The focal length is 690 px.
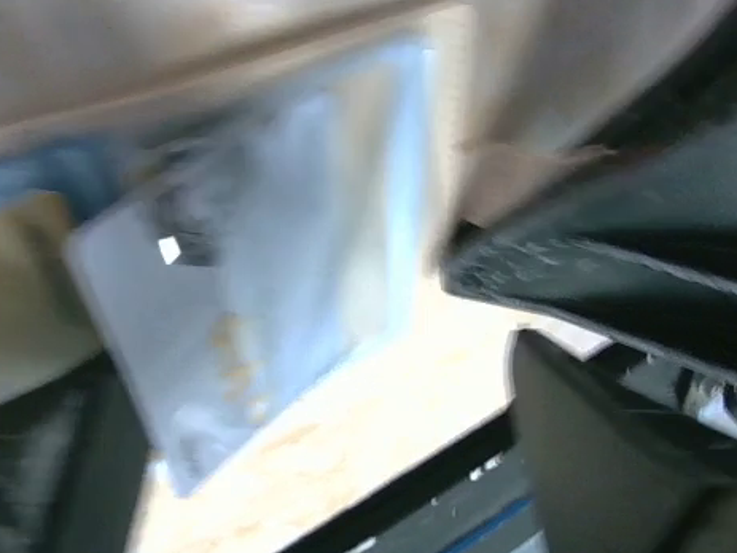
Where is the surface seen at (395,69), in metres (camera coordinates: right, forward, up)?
(0.005, 0.143, 0.043)

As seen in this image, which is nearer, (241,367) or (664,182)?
(664,182)

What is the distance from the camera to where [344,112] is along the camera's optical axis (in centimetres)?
14.1

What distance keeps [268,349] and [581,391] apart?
8.1cm

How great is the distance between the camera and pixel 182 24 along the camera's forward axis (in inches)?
4.43

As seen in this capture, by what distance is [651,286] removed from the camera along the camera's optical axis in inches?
6.39

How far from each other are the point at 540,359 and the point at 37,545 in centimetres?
8.5

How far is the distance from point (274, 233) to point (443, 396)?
122mm

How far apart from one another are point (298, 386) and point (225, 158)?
7.8 cm

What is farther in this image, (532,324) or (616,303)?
(532,324)

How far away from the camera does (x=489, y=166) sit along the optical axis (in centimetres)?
17.6

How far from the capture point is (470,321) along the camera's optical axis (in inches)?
8.80

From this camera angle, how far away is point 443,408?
252mm

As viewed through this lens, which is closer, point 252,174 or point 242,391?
point 252,174

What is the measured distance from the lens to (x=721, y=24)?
0.138 m

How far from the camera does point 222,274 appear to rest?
14.0 centimetres

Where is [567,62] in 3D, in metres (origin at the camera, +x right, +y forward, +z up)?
(0.049, 0.170, 0.052)

